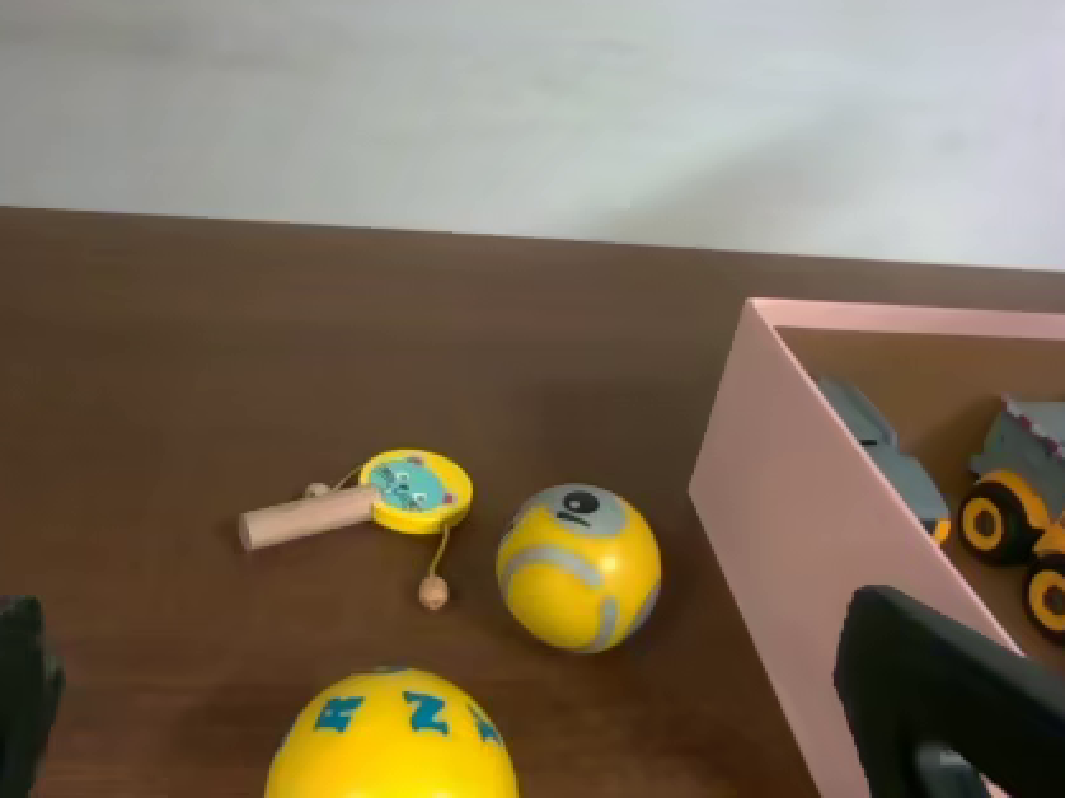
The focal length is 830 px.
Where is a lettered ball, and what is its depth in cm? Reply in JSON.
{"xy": [580, 557], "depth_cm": 27.3}
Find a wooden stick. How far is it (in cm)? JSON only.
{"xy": [296, 519], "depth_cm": 32.8}
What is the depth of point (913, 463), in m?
0.303
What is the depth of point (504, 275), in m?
0.565
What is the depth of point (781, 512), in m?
0.298
